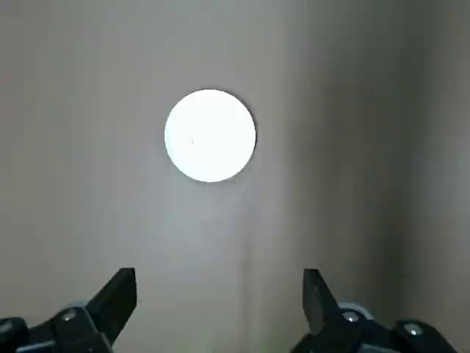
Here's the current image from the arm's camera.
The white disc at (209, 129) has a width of 18.8 centimetres.
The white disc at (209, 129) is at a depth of 59.0 centimetres.
